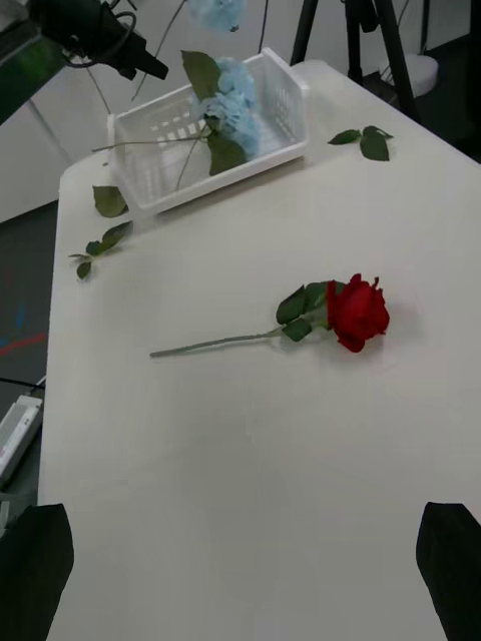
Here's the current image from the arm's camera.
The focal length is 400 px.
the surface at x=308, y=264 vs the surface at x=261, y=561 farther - the surface at x=308, y=264
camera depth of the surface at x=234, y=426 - 44.7 centimetres
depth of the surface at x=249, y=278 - 58.2 centimetres
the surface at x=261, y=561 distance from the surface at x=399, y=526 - 12.8 centimetres
